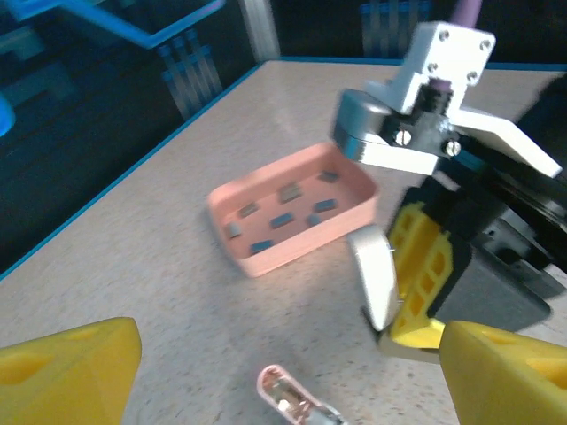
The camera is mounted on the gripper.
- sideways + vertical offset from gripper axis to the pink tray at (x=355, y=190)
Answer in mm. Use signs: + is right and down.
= 84, 102
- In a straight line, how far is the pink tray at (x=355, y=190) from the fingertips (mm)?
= 361
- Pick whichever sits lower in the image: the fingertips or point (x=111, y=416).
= point (x=111, y=416)
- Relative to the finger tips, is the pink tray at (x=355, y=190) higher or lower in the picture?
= higher
